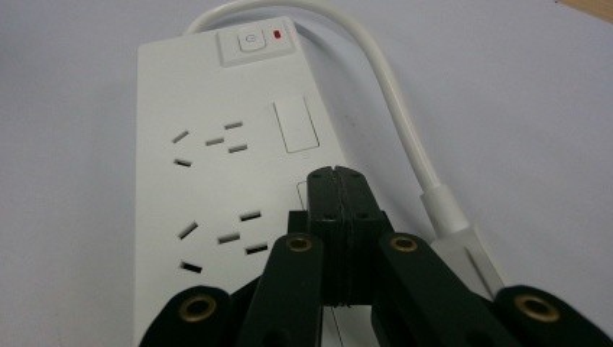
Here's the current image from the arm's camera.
Does the surface at 563,249 fall at a range of less than 80 mm from the camera?
=> no
Does the surface at 178,29 fall at a range of less than 500 mm from the camera?
=> yes
Does the surface at 340,268 fall at a range of less than 40 mm from the camera?
=> no
Does the surface at 258,188 fall at a range of less than 220 mm from the camera?
=> yes
Does the surface at 586,203 fall at a range of less than 70 mm from the camera?
=> no
Does the surface at 258,151 fall at a range of less than 300 mm from the camera?
=> yes
Work out how far the surface at 405,130 is from the camera's viewpoint. (in millimetres) Just the number.
=> 120
